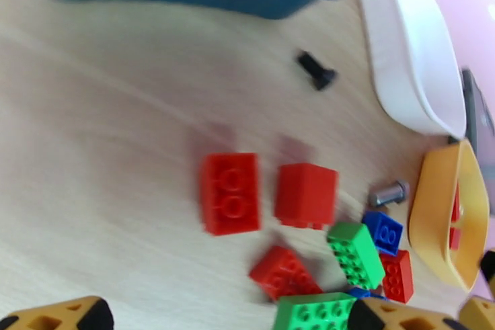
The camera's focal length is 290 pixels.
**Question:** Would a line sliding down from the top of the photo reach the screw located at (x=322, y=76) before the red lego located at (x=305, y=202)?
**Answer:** Yes

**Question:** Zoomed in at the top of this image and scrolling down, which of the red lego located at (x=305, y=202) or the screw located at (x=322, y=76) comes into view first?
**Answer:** The screw

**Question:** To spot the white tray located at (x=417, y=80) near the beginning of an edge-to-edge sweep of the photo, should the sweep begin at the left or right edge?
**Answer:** Right

